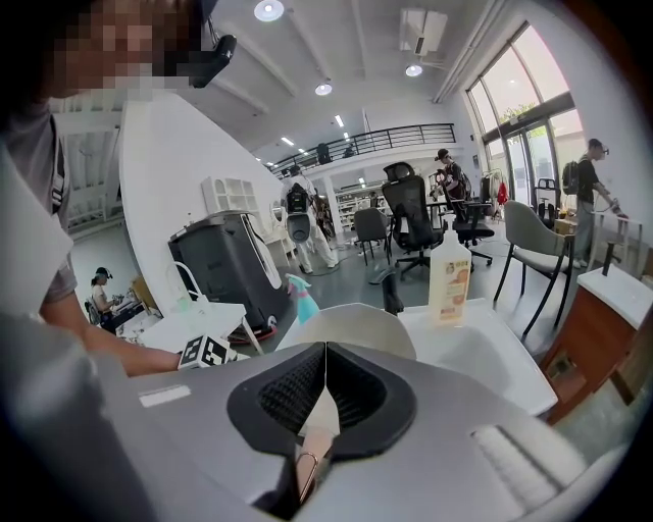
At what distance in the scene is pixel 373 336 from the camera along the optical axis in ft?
1.36

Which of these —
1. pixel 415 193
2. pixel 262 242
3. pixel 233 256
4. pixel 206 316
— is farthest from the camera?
pixel 262 242

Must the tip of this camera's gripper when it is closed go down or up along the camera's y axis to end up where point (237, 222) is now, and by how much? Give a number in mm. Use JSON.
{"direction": "up", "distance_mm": 385}

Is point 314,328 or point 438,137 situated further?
point 438,137

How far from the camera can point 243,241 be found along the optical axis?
1.15 meters

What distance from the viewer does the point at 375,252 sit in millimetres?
2804

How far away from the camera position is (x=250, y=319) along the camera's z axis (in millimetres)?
1152

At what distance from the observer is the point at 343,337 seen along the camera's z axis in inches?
17.57

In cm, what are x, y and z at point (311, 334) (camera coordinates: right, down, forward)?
(-4.3, 20.9, 43.3)

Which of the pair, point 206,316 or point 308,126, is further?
point 308,126

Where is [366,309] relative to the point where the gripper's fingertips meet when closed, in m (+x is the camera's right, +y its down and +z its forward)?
(0.126, 0.080, 0.332)

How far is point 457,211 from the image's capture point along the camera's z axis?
67.51 inches

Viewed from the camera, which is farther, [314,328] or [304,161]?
[304,161]

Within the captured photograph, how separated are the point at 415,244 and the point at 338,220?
3.93m

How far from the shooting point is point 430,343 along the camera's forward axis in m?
0.39

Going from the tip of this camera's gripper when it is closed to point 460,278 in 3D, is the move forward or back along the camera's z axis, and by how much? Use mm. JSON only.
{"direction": "forward", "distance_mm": 220}

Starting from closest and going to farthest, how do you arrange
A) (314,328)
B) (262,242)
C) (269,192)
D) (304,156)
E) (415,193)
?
1. (314,328)
2. (415,193)
3. (262,242)
4. (269,192)
5. (304,156)

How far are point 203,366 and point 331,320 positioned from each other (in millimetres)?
351

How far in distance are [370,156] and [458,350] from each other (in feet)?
19.38

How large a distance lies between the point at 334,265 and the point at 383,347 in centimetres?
233.7

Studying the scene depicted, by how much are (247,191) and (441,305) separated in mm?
3325

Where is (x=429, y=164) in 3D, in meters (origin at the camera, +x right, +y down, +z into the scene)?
(3.707, -3.617, 4.389)

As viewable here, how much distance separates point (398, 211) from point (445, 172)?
2.729 feet

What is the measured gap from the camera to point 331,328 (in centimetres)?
45.5

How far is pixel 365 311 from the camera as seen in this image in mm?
440

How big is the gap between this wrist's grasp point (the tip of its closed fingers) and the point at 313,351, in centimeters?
1.3

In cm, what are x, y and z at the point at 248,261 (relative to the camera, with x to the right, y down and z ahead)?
(-63.6, -2.5, 118.3)
